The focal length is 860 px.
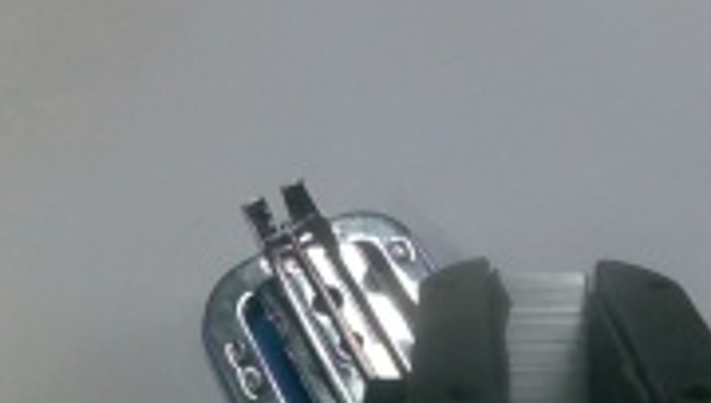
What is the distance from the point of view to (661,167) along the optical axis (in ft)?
0.735

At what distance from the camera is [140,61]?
276 millimetres

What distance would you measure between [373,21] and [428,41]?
20 millimetres

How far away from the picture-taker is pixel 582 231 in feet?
0.711

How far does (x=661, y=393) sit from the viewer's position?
73 mm

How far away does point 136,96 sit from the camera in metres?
0.268

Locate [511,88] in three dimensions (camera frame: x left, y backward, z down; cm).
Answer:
(-4.6, -24.8, -3.2)

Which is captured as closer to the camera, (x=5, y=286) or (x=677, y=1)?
(x=5, y=286)

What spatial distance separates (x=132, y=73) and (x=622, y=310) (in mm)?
213

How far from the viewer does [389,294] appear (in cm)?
19.0

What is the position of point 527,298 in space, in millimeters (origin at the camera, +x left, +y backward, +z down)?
(-22, -107, 12)

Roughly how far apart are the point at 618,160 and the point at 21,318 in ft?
0.527

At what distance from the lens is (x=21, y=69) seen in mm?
282

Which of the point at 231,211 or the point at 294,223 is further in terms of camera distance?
the point at 231,211

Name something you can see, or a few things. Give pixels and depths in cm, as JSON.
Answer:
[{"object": "blue stapler", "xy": [310, 298], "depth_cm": 18.3}]

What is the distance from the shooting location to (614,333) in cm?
8.7

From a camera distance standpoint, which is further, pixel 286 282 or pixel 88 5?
pixel 88 5

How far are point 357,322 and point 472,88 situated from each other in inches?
3.78
